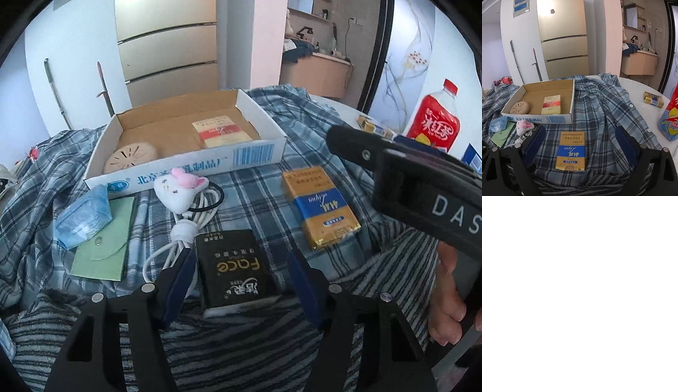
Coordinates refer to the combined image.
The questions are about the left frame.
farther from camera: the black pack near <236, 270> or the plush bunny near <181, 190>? plush bunny
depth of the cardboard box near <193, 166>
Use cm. 19
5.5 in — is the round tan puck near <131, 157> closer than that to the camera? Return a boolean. False
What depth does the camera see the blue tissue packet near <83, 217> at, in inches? 5
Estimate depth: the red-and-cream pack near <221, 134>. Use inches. 9
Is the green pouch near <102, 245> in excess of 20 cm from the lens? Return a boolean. False
